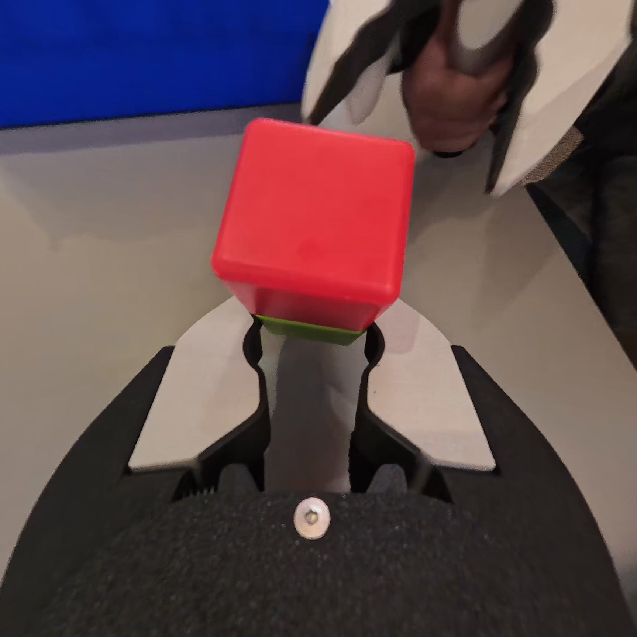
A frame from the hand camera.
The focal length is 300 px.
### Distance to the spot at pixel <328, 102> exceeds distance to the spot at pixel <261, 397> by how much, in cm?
3.5 cm

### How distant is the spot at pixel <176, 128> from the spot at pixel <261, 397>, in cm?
25.3 cm

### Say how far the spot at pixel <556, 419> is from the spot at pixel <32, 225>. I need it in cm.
35.0 cm

